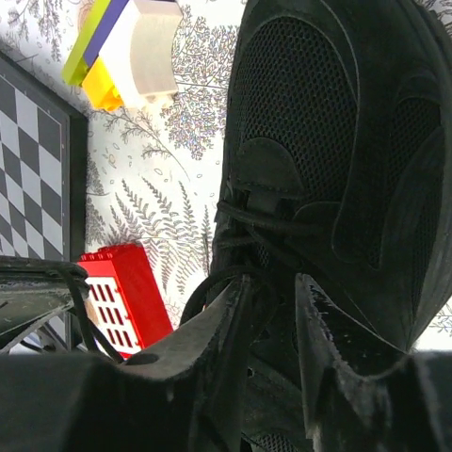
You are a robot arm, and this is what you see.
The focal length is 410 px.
Only counting the approach direction, the checkerboard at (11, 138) is forward of the fingertip plane by 23 centimeters.
The distance separating the shoe from the fingertips is 4 centimeters.
